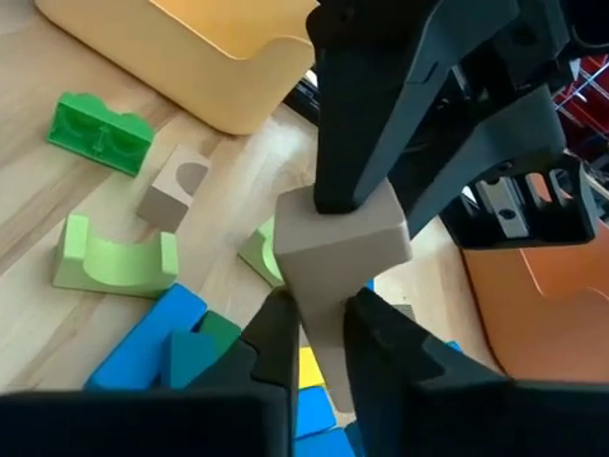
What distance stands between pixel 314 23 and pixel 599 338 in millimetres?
350

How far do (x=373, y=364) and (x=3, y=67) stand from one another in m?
0.346

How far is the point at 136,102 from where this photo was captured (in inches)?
13.88

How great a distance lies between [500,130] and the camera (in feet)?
0.422

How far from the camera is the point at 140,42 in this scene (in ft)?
1.138

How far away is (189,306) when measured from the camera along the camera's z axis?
0.231 meters

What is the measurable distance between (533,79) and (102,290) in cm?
21.8

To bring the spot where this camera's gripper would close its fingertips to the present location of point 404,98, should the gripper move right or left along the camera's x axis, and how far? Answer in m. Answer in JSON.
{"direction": "right", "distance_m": 0.022}

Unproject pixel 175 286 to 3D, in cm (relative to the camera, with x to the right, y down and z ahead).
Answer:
(-7.5, 3.4, 23.5)

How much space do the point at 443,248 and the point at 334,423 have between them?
338 millimetres

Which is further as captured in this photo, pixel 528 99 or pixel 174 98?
pixel 174 98

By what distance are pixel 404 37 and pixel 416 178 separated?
0.038 meters

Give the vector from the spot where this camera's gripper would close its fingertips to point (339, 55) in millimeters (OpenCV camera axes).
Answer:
(8, -72, 18)

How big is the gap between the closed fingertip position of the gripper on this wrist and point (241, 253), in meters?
0.197

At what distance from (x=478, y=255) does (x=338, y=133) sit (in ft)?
1.479

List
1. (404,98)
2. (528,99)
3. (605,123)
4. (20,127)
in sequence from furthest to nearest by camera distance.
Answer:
(605,123) > (20,127) > (528,99) > (404,98)

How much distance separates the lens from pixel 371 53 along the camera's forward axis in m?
0.119

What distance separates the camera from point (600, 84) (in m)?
3.606

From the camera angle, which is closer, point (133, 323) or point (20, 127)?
point (133, 323)

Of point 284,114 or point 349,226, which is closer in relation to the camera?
point 349,226

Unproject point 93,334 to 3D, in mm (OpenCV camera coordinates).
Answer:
(-109, 55, 204)

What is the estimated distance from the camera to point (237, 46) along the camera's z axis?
494 millimetres

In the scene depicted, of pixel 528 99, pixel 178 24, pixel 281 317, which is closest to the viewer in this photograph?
pixel 281 317

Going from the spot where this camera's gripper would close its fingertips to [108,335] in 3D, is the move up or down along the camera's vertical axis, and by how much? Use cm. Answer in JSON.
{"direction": "down", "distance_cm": 3.7}

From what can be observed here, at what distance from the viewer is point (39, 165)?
25.0cm

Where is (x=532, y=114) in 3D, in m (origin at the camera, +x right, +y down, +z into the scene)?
(0.069, -0.034, 0.129)

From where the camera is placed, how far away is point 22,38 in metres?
0.318
